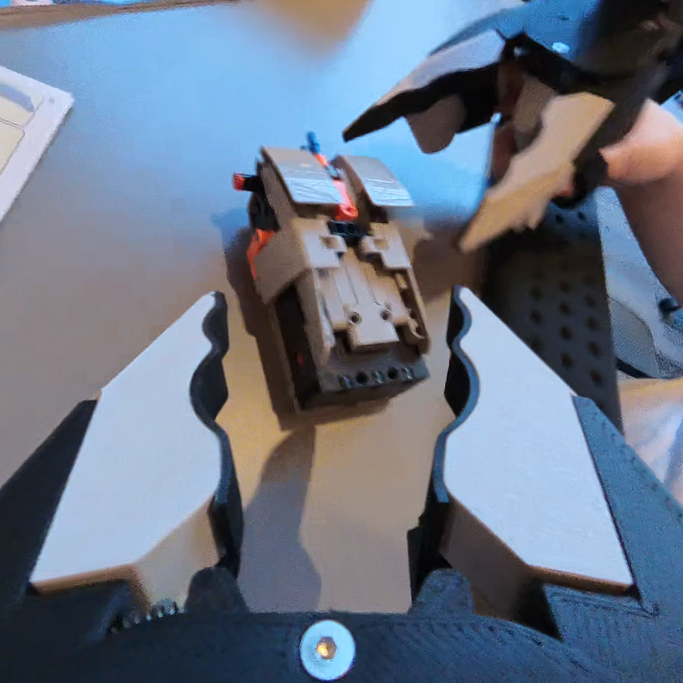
### Please report the distance between the lens and the spot at (295, 517). Tell me briefly.
Estimated at 0.188 meters.

### Quick one: depth of the grey table at (150, 118)? Tell me briefly.
0.241 meters, roughly.

### Is distance camera to the black perforated strip at (556, 301) smaller than 0.18 meters? True or false?
False.

### Need to know the nearer one: the small grey brick-built vehicle at (332, 277) or the spot at (519, 9). Answer in a sentence.
That's the small grey brick-built vehicle at (332, 277).

